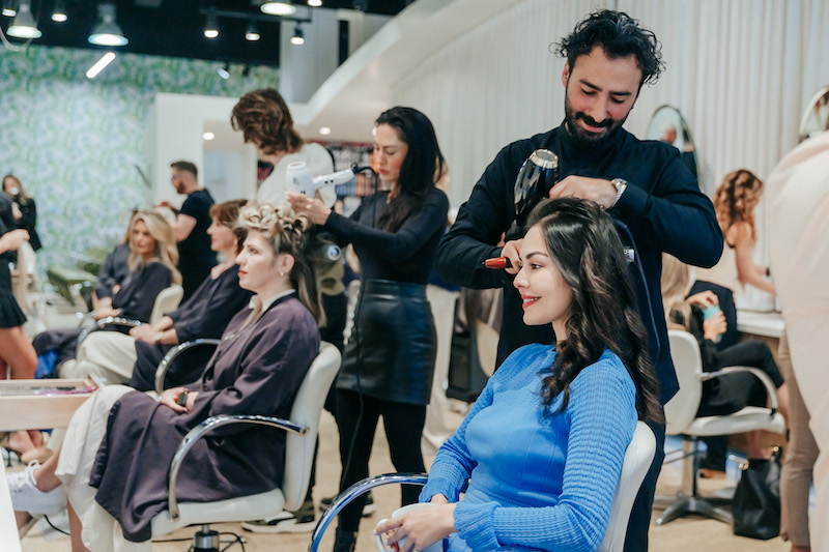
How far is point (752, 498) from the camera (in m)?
3.227
